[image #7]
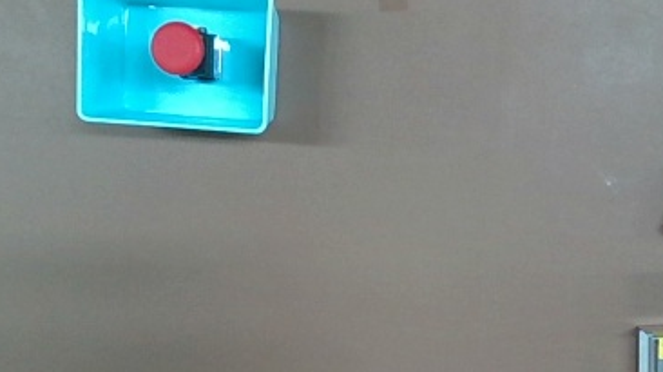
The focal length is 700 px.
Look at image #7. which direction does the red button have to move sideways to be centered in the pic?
Right
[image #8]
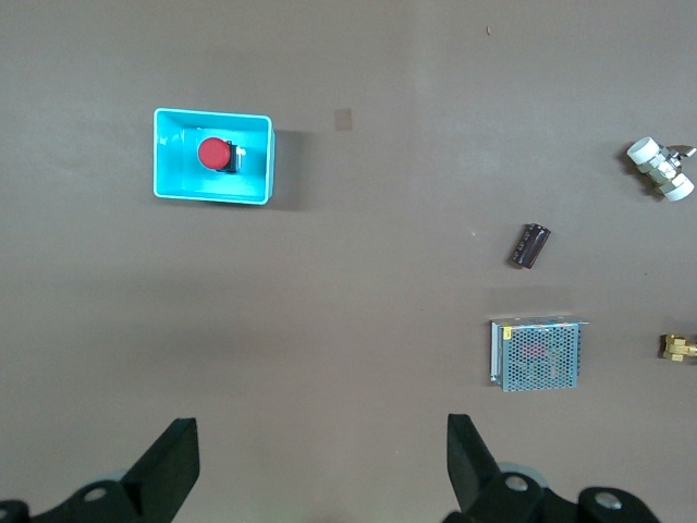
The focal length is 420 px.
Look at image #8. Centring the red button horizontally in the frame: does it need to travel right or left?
Right
